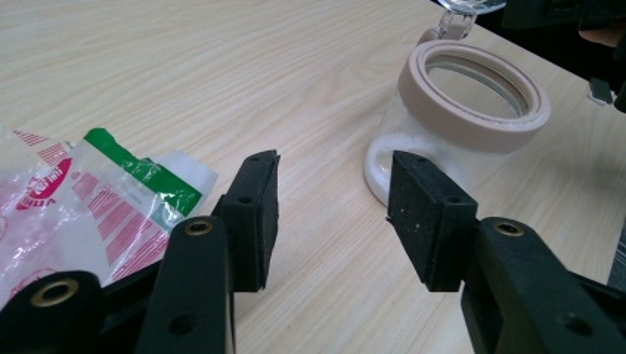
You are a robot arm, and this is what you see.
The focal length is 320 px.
<question>Need depth of the point at x=439, y=108 from the camera. Answer in inches.</question>
<answer>6.2 in</answer>
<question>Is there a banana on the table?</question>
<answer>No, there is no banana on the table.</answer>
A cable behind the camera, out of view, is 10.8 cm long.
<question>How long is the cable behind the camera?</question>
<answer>The cable behind the camera is 10.8 cm long.</answer>
<question>Please give distance of the point at x=197, y=165 from the jar at x=473, y=111. Answer in inches.</question>
<answer>5.3 in</answer>
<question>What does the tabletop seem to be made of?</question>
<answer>It seems to be made of light wood or a wood-look laminate.</answer>
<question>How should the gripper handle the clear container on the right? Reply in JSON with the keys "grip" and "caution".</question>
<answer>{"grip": "Hold it gently around its sides and keep it upright", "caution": "Avoid squeezing hard or knocking the raised part at the top"}</answer>
